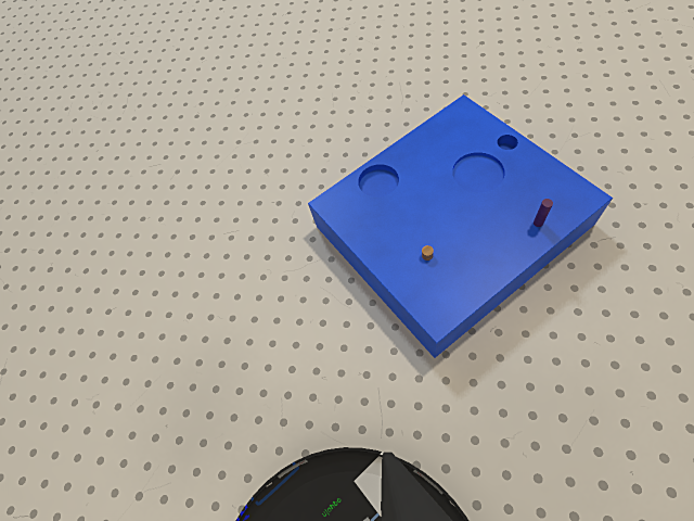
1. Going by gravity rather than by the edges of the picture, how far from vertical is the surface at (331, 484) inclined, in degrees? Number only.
90
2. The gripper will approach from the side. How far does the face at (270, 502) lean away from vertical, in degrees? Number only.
69
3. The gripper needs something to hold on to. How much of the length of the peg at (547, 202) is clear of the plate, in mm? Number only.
27
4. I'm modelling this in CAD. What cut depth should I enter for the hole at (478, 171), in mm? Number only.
4
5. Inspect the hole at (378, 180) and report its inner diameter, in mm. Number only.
36
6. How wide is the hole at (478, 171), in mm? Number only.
43
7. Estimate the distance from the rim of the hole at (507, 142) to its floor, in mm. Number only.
11
